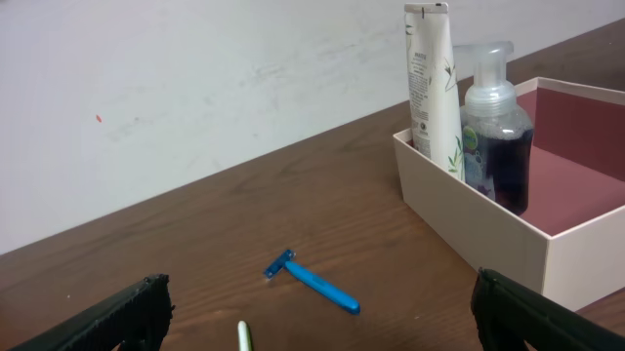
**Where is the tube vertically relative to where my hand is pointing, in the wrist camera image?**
up 0.4 cm

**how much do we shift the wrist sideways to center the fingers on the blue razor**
right 2.3 cm

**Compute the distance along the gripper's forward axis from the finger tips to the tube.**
22.0 cm

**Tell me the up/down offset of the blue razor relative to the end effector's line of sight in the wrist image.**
down 15.0 cm

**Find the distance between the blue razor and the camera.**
28.3 cm

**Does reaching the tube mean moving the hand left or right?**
right

